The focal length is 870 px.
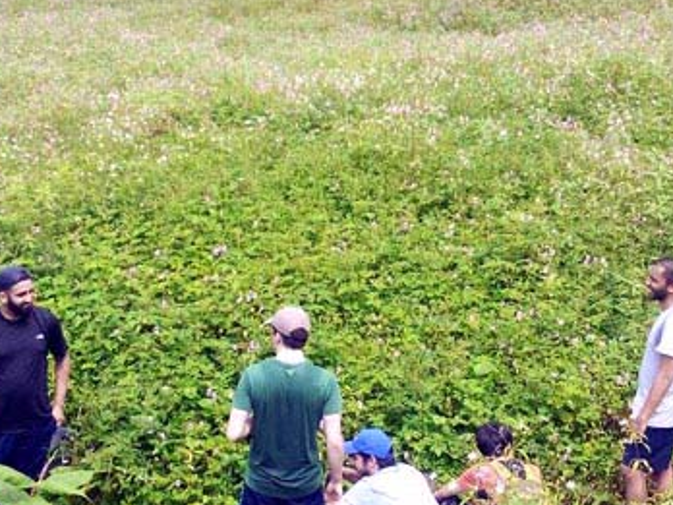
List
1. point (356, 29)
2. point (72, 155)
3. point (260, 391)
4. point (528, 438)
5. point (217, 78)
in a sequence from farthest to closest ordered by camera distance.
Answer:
1. point (356, 29)
2. point (217, 78)
3. point (72, 155)
4. point (528, 438)
5. point (260, 391)

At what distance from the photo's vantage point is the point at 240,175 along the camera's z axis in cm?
946

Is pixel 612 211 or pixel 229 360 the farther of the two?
pixel 612 211

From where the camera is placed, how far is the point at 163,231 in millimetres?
8546

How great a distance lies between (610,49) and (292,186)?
5.76 m

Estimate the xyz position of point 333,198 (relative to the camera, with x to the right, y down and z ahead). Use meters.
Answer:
(-0.03, -0.57, 9.04)

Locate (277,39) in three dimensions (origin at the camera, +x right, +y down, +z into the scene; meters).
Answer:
(-1.13, -4.11, 16.60)

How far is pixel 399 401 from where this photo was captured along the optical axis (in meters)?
6.65

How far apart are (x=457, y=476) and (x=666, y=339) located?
1.72 m

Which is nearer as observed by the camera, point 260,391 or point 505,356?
point 260,391

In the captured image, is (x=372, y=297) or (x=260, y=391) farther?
(x=372, y=297)

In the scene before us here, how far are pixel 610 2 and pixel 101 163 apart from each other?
36.0 ft

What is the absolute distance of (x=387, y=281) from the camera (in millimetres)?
7904

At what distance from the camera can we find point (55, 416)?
5994 millimetres

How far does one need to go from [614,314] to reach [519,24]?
10.2 meters

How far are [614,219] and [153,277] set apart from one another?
4.48 m

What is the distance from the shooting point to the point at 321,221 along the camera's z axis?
28.5 ft

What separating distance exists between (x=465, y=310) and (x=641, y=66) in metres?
5.64

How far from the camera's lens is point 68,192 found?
9.13 metres

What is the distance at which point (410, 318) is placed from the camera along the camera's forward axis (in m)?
7.50

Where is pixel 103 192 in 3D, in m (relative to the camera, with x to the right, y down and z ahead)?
(-2.45, -0.64, 9.14)

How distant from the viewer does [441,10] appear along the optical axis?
57.2 ft

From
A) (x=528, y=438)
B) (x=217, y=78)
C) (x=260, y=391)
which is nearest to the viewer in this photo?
(x=260, y=391)
